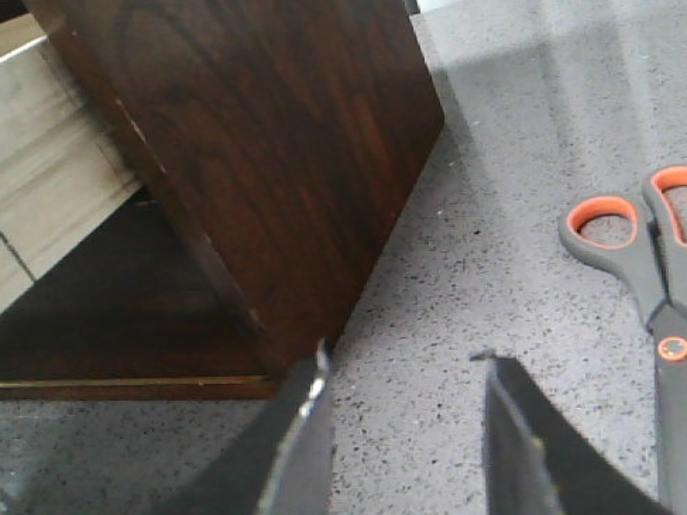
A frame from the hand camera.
> how far left-right is the scissors at pixel (670,282) relative to the hand
Tell me briefly.
For the scissors at pixel (670,282): 107 millimeters right.
> Compute the distance along the gripper's forward axis from the finger tips to the scissors at pixel (670,282). Tell me briefly.
The scissors at pixel (670,282): 151 millimeters.
